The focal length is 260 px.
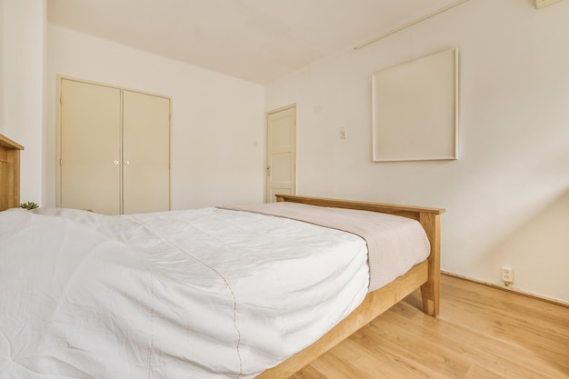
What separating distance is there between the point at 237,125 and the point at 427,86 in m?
2.74

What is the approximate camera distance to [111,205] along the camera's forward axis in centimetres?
310

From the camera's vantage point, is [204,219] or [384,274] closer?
[384,274]

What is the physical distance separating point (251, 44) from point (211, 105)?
3.76ft

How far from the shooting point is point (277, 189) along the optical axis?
14.1 ft

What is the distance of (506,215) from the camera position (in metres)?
2.08

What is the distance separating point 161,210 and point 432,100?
3402 mm

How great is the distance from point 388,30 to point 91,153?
3601 mm

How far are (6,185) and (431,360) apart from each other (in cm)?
262

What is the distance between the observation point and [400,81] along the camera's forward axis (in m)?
2.68

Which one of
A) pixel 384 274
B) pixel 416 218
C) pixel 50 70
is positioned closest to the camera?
pixel 384 274

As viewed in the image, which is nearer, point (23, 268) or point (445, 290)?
point (23, 268)

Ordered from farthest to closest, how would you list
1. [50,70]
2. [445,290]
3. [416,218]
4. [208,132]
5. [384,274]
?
[208,132], [50,70], [445,290], [416,218], [384,274]

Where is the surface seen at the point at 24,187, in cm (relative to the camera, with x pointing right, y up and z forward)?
(-207, 1, 206)

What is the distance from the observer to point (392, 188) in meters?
2.82

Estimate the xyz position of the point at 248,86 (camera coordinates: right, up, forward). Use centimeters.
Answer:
(-60, 171, 431)

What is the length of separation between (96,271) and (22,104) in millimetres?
2312

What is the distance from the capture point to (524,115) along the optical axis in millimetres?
1993

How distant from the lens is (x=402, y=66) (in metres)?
2.67

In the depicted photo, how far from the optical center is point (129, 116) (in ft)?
10.5

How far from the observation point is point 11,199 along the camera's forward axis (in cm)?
166

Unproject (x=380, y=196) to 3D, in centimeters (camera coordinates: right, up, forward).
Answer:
(108, -8, 291)

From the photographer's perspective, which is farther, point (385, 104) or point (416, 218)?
point (385, 104)
